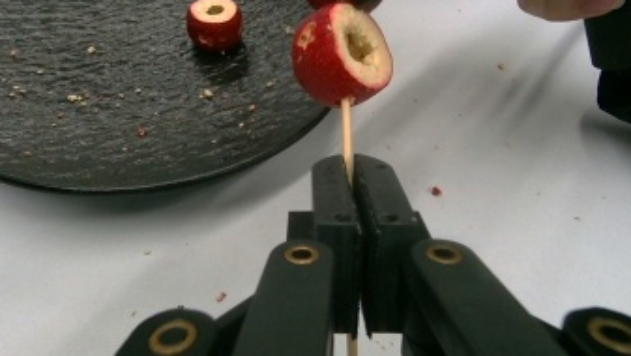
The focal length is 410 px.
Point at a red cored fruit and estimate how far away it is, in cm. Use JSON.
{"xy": [341, 59], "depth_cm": 9.2}
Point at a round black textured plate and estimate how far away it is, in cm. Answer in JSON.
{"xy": [62, 77], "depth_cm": 19.8}
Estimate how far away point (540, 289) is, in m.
0.161
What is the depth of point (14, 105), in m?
0.178
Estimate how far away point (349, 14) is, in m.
0.095
